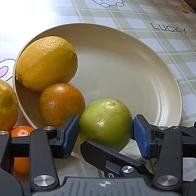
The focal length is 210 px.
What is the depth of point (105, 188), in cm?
5.6
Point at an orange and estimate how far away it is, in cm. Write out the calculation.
Position in the image: (61, 104)
Edge pixels: (39, 114), (80, 92)
Span in pixels = sqrt((80 - 39)^2 + (114 - 92)^2) = 47 px
True span ≈ 4.2 cm
Distance from the camera = focal length * true span / span in pixels = 210 * 4.2 / 47 = 18.8 cm
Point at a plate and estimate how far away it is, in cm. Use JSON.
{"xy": [138, 76], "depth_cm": 27.9}
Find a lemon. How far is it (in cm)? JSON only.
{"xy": [47, 63], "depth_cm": 18.7}
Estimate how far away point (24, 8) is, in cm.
32.4
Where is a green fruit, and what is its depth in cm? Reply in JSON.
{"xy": [105, 127], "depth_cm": 14.2}
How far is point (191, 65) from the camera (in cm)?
34.2
